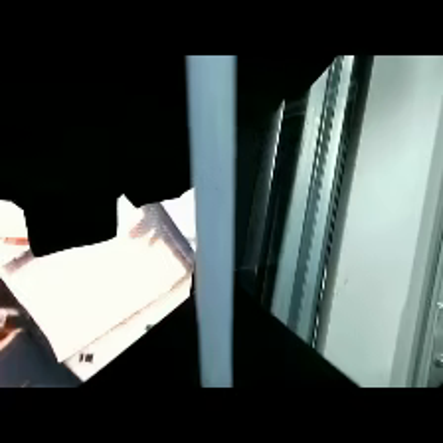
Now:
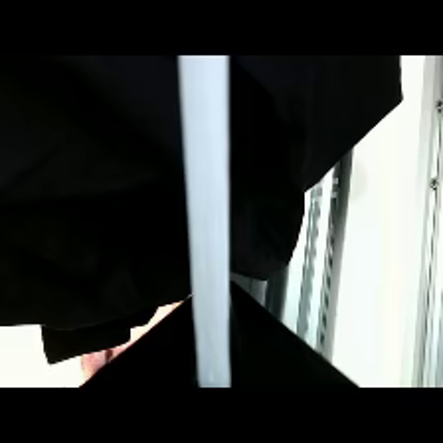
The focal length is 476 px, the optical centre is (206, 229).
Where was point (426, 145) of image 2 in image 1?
out of view
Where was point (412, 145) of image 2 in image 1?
out of view
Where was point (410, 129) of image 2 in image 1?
out of view
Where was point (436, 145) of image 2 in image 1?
out of view
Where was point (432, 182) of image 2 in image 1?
out of view
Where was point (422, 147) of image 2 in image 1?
out of view
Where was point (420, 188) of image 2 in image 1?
out of view
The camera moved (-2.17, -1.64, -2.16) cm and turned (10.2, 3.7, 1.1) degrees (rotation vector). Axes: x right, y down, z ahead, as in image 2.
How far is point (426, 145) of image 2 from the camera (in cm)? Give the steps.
In image 1: out of view, so can't triangulate
Depth ≈ 41.3 cm
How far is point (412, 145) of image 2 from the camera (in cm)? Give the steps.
In image 1: out of view, so can't triangulate
Depth ≈ 40.9 cm
